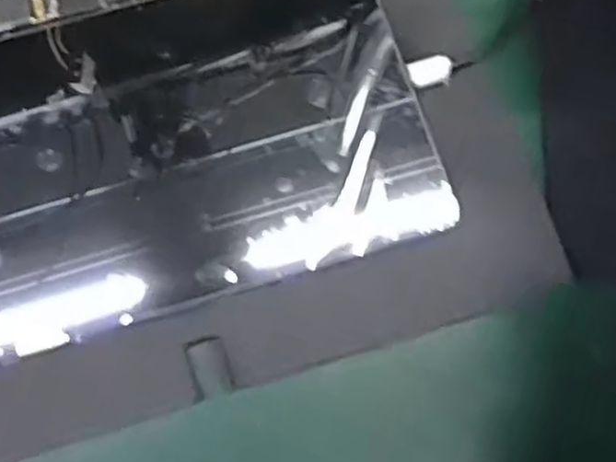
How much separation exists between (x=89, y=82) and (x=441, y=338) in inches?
15.93

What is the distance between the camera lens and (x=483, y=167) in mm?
419

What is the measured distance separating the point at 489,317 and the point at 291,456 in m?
0.126

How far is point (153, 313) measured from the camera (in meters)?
0.363

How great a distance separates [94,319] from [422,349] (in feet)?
0.562

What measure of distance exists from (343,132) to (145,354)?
15.5 centimetres

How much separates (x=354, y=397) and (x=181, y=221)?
13.2 centimetres

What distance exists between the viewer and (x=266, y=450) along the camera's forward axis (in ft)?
1.317

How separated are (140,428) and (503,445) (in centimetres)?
18.4

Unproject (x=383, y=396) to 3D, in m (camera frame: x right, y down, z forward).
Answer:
(0.035, 0.085, 0.403)

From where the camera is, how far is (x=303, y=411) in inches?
15.84

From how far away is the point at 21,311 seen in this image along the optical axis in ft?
1.149

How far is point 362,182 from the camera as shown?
1.277 ft

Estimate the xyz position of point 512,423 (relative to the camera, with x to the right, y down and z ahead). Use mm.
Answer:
(98, 96, 407)

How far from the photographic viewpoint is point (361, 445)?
0.402m

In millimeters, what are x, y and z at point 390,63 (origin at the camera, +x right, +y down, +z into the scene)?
(41, -91, 400)

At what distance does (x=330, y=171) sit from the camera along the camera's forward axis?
38.5cm

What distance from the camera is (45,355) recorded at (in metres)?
0.351
